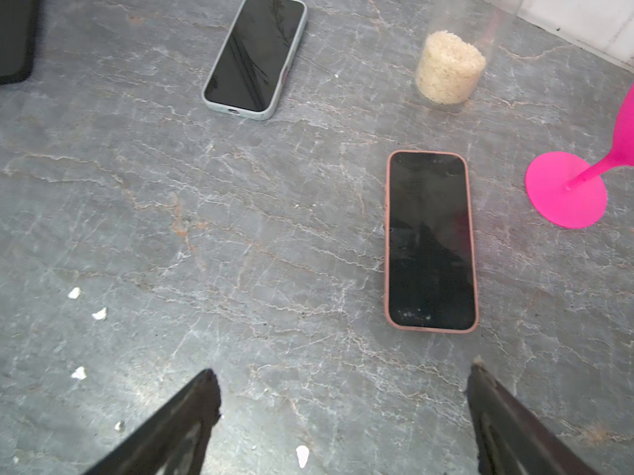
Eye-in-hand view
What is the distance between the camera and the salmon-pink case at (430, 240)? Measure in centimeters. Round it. It's roughly 23 cm from the lens.
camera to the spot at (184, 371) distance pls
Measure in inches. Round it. 9 in or so.
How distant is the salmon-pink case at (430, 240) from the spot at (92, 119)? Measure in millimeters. That's roughly 349 mm.
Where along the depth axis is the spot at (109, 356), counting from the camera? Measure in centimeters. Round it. Roughly 23 cm from the viewpoint.
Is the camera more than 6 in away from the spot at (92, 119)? Yes
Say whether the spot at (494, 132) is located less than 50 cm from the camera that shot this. Yes
